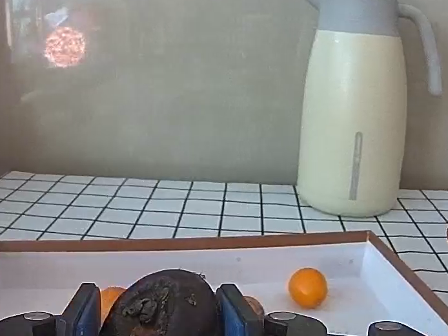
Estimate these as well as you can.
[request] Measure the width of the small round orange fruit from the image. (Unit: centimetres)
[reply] 3.4
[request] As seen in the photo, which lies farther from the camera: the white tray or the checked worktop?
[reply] checked worktop
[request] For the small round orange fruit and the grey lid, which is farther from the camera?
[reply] grey lid
